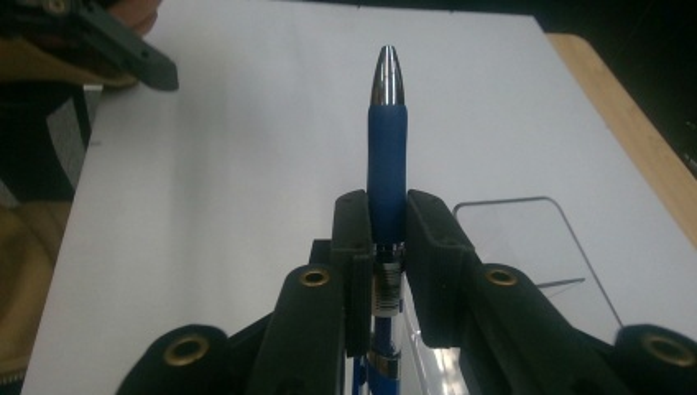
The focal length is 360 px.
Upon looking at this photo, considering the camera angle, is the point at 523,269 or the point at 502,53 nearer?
the point at 523,269

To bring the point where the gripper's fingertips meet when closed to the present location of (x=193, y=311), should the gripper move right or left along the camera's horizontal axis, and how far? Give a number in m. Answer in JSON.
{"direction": "left", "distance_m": 0.106}

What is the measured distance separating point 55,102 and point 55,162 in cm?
8.2

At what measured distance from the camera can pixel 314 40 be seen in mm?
387

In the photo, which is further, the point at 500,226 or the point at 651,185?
the point at 651,185

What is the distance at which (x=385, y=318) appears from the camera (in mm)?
94

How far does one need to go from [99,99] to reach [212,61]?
0.338 ft

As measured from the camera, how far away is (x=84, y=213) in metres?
0.25

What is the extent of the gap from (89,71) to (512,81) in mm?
412

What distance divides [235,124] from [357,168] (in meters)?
0.11

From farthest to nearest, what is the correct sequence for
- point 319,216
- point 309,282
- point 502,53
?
point 502,53, point 319,216, point 309,282

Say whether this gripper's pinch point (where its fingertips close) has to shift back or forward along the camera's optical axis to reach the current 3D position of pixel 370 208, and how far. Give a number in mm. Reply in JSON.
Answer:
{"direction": "back", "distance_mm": 22}

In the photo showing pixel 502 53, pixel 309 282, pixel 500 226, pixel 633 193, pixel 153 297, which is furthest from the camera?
pixel 502 53

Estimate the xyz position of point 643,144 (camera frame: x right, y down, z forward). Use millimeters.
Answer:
(352, -63, 422)

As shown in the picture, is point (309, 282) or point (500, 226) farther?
point (500, 226)

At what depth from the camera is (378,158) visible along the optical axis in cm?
8.8

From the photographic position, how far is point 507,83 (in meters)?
0.41

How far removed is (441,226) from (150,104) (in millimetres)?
309

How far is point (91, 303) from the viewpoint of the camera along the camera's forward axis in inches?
8.54

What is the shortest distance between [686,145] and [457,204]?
5.696ft

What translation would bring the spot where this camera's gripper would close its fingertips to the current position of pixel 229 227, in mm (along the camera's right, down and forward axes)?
(-95, 16, 146)

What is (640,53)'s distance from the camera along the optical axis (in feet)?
4.05

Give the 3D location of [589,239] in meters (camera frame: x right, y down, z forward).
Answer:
(0.210, 0.037, 0.308)

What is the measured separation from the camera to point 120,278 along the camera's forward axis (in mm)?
227

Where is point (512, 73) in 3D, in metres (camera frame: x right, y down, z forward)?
(0.193, -0.146, 0.420)

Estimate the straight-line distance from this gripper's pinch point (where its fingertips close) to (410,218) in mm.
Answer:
26

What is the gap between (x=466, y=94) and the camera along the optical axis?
1.261ft
